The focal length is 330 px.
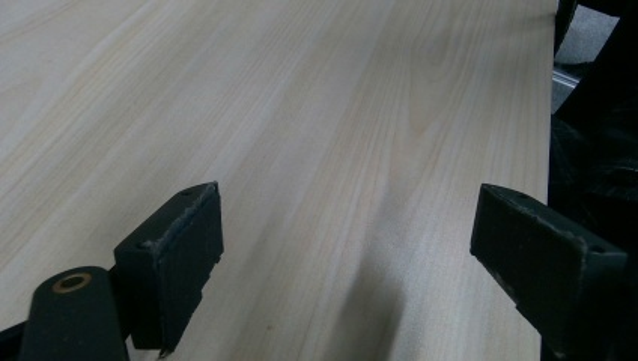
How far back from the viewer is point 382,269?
0.417 feet

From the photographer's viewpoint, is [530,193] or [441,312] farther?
[530,193]

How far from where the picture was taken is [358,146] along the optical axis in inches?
5.99

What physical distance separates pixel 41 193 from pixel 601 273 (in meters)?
0.168

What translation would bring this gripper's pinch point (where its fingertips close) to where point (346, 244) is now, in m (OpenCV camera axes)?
(0.001, 0.019, 0.017)

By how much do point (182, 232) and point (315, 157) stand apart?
0.274ft

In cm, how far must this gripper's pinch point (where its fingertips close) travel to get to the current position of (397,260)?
3.8

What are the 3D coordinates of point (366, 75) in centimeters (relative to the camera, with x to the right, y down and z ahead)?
(2.6, -5.5, 17.4)

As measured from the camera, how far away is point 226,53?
0.166 meters

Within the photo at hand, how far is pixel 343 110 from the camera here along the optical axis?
16.1cm

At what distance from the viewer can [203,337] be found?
0.108 m

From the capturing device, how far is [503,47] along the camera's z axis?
0.671ft

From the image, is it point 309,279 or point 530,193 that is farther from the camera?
point 530,193

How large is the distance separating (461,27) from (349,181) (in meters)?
0.140

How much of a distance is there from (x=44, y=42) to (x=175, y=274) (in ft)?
0.510

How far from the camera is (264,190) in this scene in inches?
5.31

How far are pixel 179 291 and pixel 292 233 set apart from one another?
6.2cm

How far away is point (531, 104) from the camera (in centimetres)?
18.4

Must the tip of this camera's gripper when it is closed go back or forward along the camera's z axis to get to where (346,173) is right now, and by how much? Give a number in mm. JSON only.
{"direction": "forward", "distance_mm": 32}

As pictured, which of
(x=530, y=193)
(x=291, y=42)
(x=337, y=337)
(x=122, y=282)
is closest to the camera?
(x=122, y=282)

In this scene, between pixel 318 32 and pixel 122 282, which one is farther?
pixel 318 32

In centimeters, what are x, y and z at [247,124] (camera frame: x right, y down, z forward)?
(-3.2, -2.5, 14.9)

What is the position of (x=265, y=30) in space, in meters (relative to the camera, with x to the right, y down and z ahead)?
(-0.028, -0.082, 0.178)

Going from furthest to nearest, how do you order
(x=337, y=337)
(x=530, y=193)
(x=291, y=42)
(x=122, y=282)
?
1. (x=291, y=42)
2. (x=530, y=193)
3. (x=337, y=337)
4. (x=122, y=282)

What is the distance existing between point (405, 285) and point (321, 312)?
35 mm

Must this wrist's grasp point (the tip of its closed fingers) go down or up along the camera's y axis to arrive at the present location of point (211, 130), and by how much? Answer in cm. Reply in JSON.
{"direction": "up", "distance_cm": 2.9}

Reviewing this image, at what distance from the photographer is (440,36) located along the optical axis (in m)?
0.199
